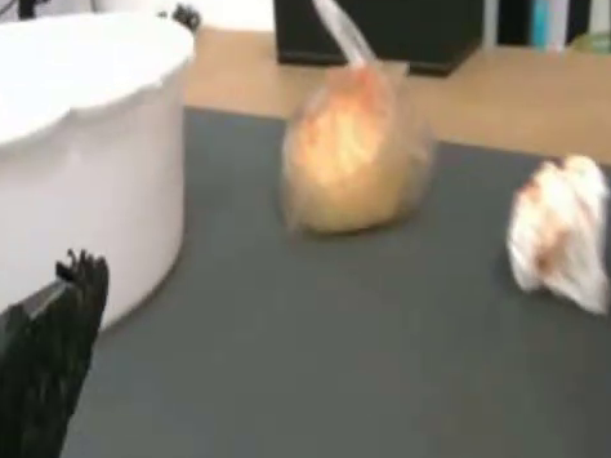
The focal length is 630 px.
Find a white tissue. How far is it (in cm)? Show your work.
Location: (556, 236)
Edges: (508, 234), (603, 234)
Size in the image = 603 − 508 = 95 px
Physical size ≈ 4.4 cm
Distance = focal length × physical size / size in the image = 630 × 4.4 / 95 = 29.2 cm
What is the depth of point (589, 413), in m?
0.250
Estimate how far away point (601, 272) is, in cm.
29.6
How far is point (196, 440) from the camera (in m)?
0.254
